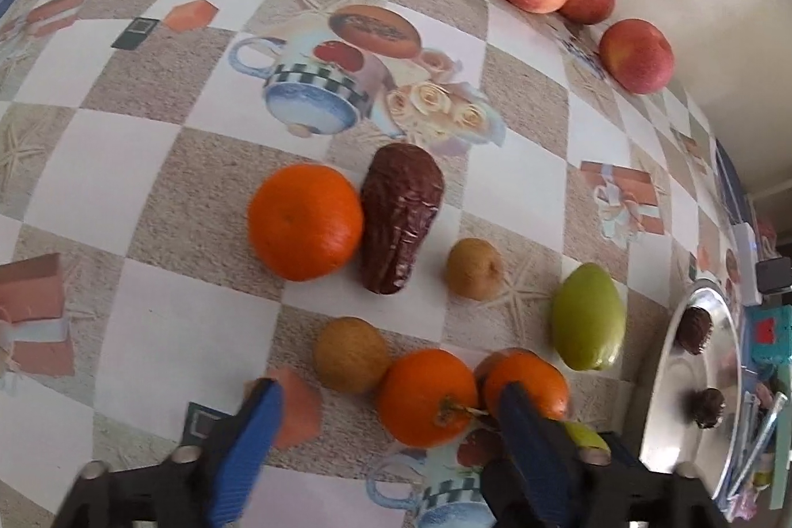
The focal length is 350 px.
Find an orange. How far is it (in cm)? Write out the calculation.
Location: (306, 219)
Opposite edges: (256, 254), (354, 189)
Apparent span = √((354 − 256)² + (254 − 189)²) = 118 px
Real span ≈ 3.8 cm
Depth = focal length × real span ÷ apparent span = 350 × 3.8 ÷ 118 = 11.3 cm
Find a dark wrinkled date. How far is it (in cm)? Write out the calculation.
Location: (405, 185)
Opposite edges: (366, 288), (419, 147)
Apparent span = √((419 − 366)² + (288 − 147)²) = 151 px
Real span ≈ 5.5 cm
Depth = focal length × real span ÷ apparent span = 350 × 5.5 ÷ 151 = 12.7 cm
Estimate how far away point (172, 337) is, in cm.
11.3
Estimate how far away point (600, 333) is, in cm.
13.7
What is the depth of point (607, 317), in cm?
13.8
